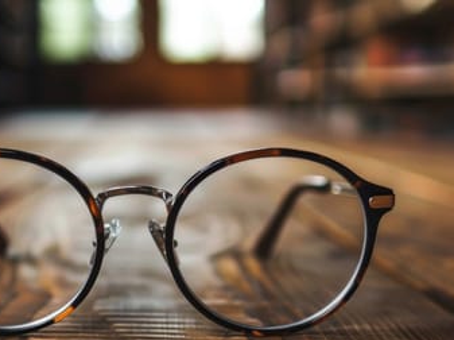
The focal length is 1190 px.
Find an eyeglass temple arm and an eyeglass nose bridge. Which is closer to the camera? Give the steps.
Eyeglass temple arm: at (288, 207), depth ≈ 37.4 cm
Eyeglass nose bridge: at (138, 192), depth ≈ 29.9 cm
Compare the depths: 29.9 < 37.4
Answer: eyeglass nose bridge
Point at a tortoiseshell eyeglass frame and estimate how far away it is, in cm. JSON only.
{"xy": [159, 232], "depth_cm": 29.4}
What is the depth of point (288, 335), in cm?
27.9
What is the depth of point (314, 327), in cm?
28.6
